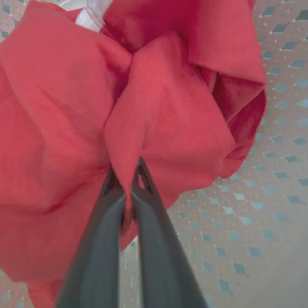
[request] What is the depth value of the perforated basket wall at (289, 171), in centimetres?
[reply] 13.1 centimetres
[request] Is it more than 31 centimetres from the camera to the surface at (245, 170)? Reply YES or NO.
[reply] NO
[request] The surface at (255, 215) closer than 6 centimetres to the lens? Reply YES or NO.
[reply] NO
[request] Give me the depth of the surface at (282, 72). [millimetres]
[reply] 142 millimetres
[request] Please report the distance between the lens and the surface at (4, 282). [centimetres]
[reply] 14.9 centimetres
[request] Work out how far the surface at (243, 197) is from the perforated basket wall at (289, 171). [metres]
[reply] 0.031 metres
